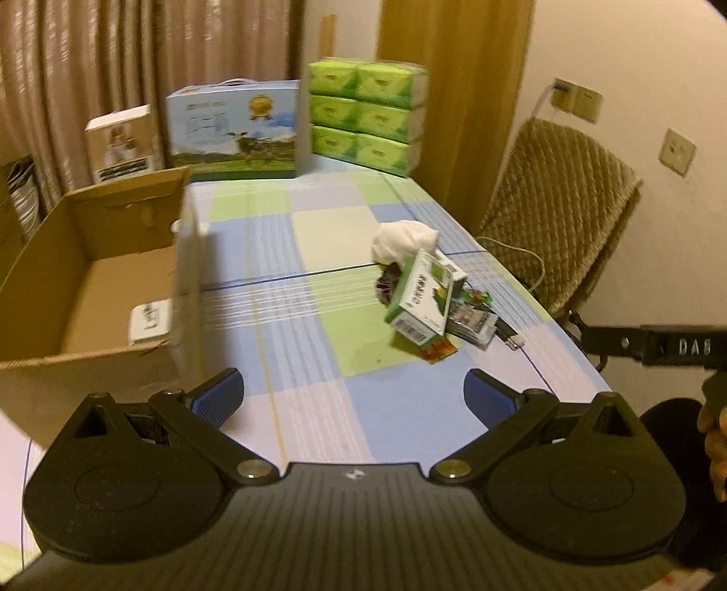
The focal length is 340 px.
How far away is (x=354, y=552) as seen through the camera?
0.040m

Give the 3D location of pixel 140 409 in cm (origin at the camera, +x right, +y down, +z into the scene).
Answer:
(-6.2, 3.5, 7.8)

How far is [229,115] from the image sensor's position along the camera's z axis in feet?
1.901

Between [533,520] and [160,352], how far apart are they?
21.5cm

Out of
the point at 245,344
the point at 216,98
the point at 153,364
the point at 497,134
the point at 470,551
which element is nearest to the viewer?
the point at 470,551

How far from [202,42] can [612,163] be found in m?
1.543

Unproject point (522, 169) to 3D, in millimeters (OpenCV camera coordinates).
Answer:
(484, -347, 865)

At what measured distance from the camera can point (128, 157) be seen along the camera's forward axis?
519 millimetres

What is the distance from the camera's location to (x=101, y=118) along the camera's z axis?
1.578 feet

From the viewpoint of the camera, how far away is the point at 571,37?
0.604m

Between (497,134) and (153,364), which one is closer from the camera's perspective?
(153,364)

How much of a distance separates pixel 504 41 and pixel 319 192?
2.433 ft

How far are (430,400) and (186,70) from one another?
157.0cm

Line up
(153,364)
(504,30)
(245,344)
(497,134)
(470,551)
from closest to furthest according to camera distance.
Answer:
1. (470,551)
2. (153,364)
3. (245,344)
4. (504,30)
5. (497,134)

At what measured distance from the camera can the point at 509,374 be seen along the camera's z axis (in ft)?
1.154

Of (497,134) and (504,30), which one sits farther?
(497,134)

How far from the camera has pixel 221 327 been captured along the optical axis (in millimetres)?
375

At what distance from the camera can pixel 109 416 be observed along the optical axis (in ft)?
0.223

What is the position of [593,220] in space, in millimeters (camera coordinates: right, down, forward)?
(586, -167, 679)

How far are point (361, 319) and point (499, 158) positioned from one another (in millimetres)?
900

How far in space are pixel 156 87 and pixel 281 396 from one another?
4.977 ft

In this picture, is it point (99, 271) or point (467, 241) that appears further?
point (467, 241)

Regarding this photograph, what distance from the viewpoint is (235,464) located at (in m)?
0.060
